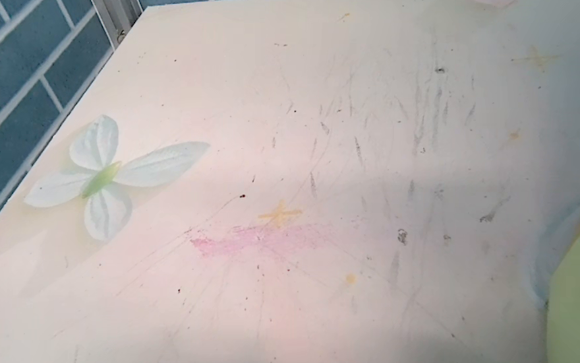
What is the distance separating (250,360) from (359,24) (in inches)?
10.19

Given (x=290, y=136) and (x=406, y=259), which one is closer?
(x=406, y=259)

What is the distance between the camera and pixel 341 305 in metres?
0.19

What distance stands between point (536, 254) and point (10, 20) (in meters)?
0.40

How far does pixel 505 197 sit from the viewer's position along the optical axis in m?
0.22

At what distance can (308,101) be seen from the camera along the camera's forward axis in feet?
0.97

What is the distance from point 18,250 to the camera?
0.25 m

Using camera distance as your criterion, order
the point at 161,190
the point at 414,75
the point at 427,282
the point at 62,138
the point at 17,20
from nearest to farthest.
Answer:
the point at 427,282, the point at 161,190, the point at 414,75, the point at 62,138, the point at 17,20

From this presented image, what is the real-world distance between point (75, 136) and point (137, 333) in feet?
0.56

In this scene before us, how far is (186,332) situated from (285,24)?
0.26 metres

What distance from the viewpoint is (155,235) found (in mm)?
240

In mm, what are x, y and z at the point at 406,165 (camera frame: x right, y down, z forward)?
(63, -7, 243)

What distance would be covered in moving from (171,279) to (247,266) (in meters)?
0.04

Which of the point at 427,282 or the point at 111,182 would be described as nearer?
the point at 427,282

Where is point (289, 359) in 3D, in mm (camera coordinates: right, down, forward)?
(0, 69, 181)

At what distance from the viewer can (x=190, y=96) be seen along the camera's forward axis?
325 mm

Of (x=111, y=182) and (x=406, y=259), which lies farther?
(x=111, y=182)

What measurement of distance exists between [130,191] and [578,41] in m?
0.30

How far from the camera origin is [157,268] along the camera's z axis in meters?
0.23

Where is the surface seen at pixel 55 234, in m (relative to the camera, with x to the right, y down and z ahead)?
(-0.134, 0.029, 0.254)

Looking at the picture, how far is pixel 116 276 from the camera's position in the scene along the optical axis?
22.6cm

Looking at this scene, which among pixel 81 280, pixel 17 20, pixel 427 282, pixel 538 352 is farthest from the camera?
pixel 17 20

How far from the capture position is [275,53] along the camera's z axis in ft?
1.13
